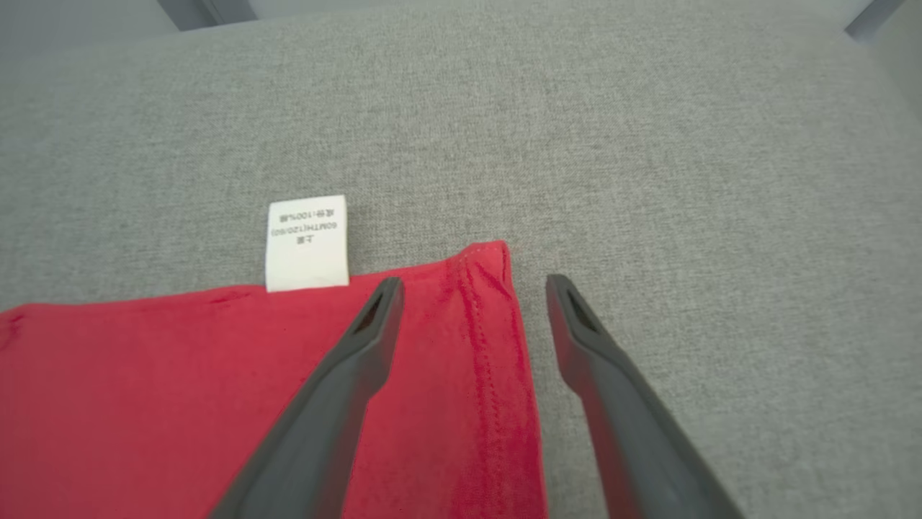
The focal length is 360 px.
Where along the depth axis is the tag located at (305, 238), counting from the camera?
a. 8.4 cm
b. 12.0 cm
b

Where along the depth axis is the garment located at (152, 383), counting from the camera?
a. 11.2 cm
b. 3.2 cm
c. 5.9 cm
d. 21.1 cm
a

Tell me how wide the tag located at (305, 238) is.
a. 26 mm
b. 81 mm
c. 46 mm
a

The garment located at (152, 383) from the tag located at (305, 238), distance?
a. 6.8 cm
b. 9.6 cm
a

